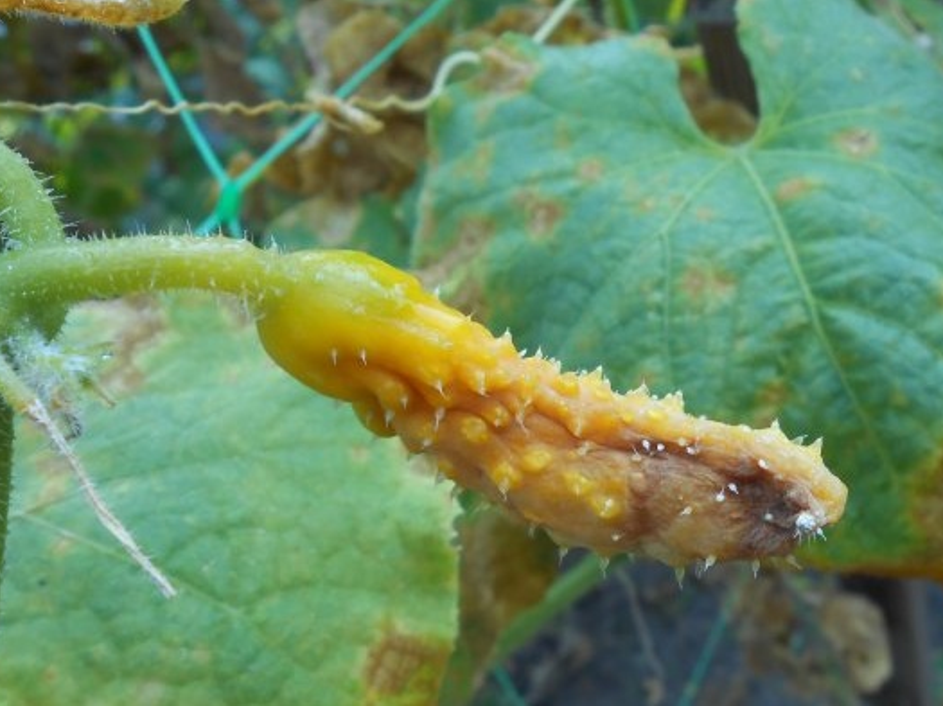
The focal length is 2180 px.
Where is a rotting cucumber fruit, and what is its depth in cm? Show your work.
Location: (545, 424)
Endpoints: (264, 306), (814, 532)
Apparent size = √((814 − 264)² + (532 − 306)²) = 595 px
True size ≈ 7.2 cm
Depth = focal length × true size ÷ apparent size = 2180 × 7.2 ÷ 595 = 26.4 cm
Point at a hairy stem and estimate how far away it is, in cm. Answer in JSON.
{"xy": [117, 272], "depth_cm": 26.3}
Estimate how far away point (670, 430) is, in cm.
26.1
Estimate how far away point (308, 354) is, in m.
0.269
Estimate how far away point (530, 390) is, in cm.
26.5
